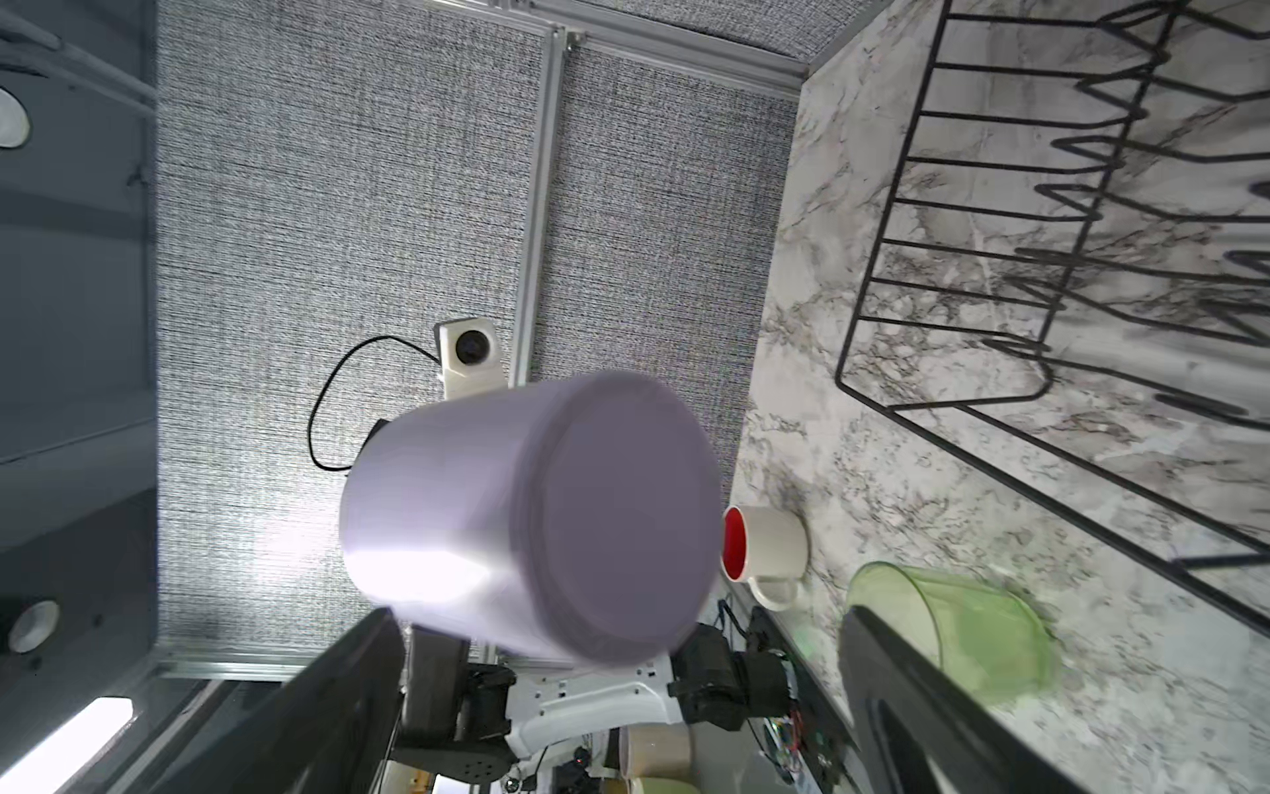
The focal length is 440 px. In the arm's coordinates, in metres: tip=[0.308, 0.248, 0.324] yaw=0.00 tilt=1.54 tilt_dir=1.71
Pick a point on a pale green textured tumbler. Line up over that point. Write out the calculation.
Pale green textured tumbler: at (981, 635)
Spot straight below the gripper: (611, 634)
Error right in the image ≈ -0.122 m (measured parallel to the ground, though from here the point appears right of the landing spot)
Error up in the image ≈ 0.085 m
Image right, in the arm's axes = (cos(yaw), sin(yaw)) = (cos(0.00), sin(0.00)) = (1.000, 0.000)
Image up, in the arm's axes = (-sin(yaw), cos(yaw)) = (0.000, 1.000)
Move = error right × image right + error up × image up = -0.122 × (1.000, 0.000) + 0.085 × (0.000, 1.000) = (-0.122, 0.085) m
New position = tip + move = (0.308, 0.248) + (-0.122, 0.085) = (0.186, 0.333) m
Length of the move = √((-0.122)² + 0.085²) = 0.149 m
Lined up before moving (within 0.02 m)? 0.149 ≥ 0.02, so no
